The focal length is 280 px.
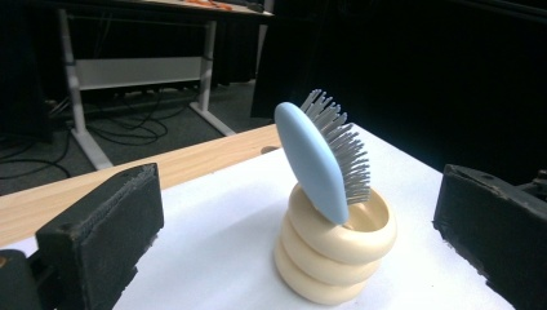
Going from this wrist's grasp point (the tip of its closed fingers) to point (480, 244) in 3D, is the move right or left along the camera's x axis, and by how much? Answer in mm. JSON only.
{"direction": "right", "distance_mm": 46}

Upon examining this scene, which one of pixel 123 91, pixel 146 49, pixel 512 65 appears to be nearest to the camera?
pixel 512 65

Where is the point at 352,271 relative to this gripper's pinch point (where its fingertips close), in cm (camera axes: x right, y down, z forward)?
(6.0, 9.5, 13.0)

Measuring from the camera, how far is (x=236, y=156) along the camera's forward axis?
1.599ft

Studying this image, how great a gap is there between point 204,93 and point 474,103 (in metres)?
1.447

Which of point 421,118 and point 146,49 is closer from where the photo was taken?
point 421,118

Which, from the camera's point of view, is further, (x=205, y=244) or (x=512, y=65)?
(x=512, y=65)

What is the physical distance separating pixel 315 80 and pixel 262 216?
132.1 cm

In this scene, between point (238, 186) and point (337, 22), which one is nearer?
point (238, 186)

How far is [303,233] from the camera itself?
0.240 meters

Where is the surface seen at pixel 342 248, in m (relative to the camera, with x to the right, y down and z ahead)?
(0.056, 0.076, 0.226)

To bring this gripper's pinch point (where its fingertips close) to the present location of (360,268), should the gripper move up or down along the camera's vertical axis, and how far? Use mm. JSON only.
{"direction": "down", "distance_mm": 92}

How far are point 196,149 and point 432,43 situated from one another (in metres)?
1.134

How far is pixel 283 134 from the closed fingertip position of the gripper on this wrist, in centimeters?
7.3

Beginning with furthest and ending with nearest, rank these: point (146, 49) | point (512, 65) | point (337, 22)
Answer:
1. point (146, 49)
2. point (337, 22)
3. point (512, 65)

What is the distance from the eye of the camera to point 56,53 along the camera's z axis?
1281mm

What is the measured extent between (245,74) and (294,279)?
2374 mm

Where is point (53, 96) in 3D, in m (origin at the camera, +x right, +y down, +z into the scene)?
(-1.090, -0.291, 1.376)

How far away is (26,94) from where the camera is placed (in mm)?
1061

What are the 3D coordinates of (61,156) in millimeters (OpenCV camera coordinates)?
(-1002, 9, 1310)

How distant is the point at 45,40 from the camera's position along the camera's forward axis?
1.229m

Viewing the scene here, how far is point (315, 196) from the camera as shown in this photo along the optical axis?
0.658 ft

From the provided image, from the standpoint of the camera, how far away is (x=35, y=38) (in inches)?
47.29

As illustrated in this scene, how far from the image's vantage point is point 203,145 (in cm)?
49.3

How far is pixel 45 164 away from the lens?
1251mm

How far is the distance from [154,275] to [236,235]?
0.308 ft

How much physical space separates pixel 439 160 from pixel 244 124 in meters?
1.186
